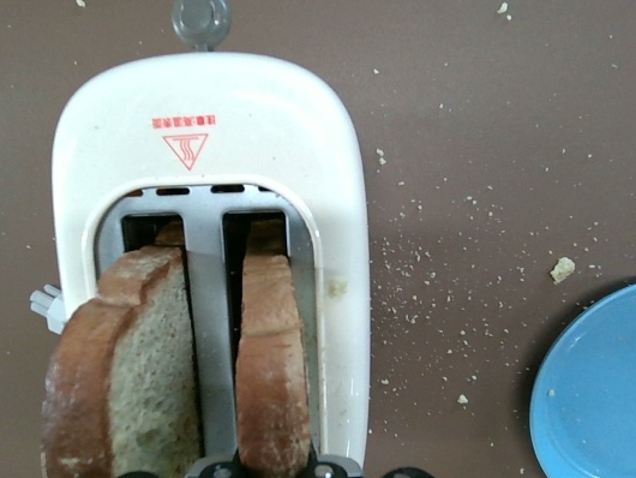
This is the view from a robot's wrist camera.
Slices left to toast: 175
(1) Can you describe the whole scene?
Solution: A white toaster with two slots sits on a brown surface, with a slice of bread sticking out of each slot. Crumbs are scattered on the surface to its right, and part of a blue dish shows at the right edge.
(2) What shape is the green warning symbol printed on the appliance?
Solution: It's a triangle, but red, not green.
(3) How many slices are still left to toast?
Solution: There are 175 slices left to toast.
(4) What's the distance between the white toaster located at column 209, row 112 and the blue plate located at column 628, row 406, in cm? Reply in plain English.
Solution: About 37.0 cm apart.
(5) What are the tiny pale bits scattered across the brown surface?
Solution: Crumbs
